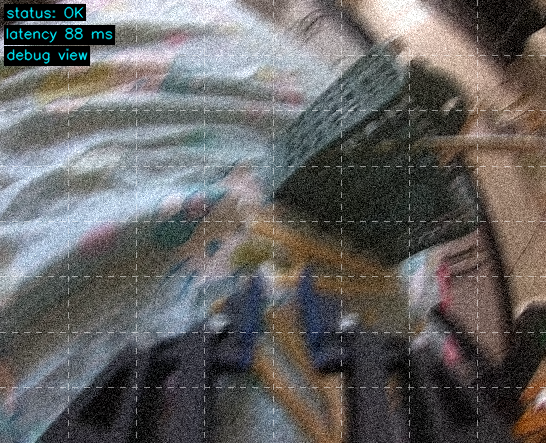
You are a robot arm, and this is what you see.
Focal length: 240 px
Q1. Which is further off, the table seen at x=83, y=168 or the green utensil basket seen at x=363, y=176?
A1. green utensil basket

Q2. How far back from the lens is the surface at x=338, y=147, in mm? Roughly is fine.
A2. 125

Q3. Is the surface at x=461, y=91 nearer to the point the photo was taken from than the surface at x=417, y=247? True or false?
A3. true

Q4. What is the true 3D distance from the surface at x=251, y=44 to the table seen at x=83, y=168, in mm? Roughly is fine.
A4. 293

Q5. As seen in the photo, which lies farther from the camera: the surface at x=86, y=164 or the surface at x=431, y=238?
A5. surface at x=431, y=238

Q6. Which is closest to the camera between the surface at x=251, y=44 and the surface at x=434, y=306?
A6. surface at x=434, y=306

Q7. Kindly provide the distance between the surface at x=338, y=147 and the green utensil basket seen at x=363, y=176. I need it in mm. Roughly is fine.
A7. 30

